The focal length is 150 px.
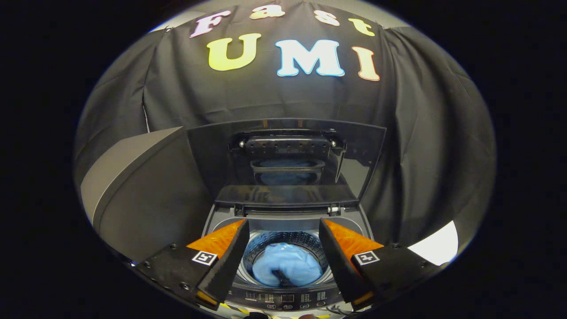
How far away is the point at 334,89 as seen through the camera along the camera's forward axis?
0.63 m

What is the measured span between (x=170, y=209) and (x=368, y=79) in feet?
3.38

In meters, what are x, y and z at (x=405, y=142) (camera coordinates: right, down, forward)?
(0.652, -0.148, 0.599)

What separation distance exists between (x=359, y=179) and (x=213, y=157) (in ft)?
0.99

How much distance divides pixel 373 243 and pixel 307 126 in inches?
7.53

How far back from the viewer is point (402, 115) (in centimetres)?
56.9

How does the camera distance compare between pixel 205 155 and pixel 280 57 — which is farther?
pixel 280 57

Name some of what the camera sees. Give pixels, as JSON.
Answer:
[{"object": "drum", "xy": [283, 239]}, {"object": "washing machine", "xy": [212, 223]}]

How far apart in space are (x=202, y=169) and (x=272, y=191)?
164 mm

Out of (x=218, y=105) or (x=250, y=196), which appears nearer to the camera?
(x=250, y=196)

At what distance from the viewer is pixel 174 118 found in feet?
2.08

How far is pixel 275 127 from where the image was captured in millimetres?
213

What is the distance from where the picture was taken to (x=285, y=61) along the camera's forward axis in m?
0.55

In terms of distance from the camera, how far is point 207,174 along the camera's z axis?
0.28 m

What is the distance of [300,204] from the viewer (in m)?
0.33

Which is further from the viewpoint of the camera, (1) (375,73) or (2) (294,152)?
(1) (375,73)

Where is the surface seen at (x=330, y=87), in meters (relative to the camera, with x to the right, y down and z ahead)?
(0.219, -0.463, 0.620)

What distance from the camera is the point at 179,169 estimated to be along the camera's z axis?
0.24 meters
